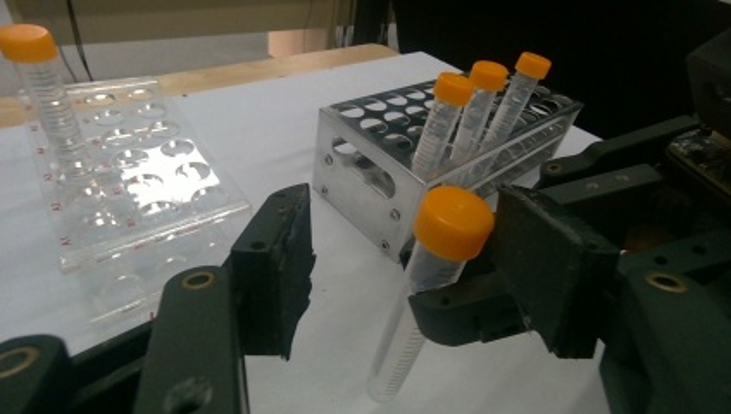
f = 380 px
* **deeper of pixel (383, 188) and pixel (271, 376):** pixel (383, 188)
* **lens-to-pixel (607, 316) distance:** 6.8 centimeters
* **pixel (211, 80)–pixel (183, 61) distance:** 183.0 centimeters
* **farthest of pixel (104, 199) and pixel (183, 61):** pixel (183, 61)
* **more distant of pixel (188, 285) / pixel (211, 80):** pixel (211, 80)
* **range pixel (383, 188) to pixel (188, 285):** 19.5 centimeters
